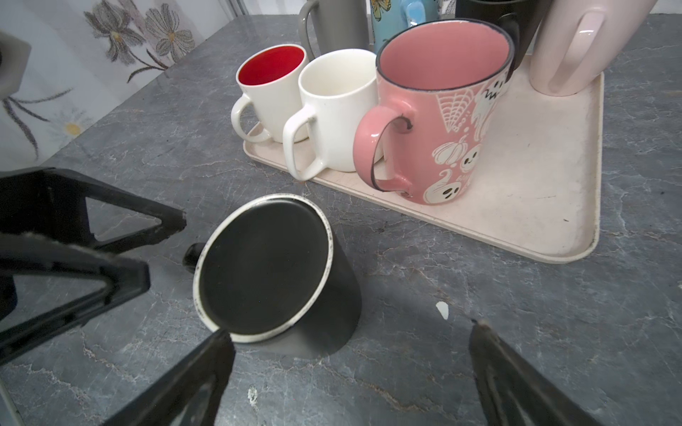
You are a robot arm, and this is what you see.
(1) If the arm on the image's right takes whichever of the two is further right, which does it take, the pink cartoon mug seen at x=444, y=63 or the black mug seen at x=297, y=308?
Solution: the pink cartoon mug
(2) If the image were flipped top-to-bottom, would the black mug seen at x=297, y=308 lie to the left or right of the pink cartoon mug seen at x=444, y=63?
Solution: left
(3) If this photo were rotated 180 degrees, which would then sit nearer the top edge, the black mug seen at x=297, y=308 or the pink cartoon mug seen at x=444, y=63?
Solution: the black mug
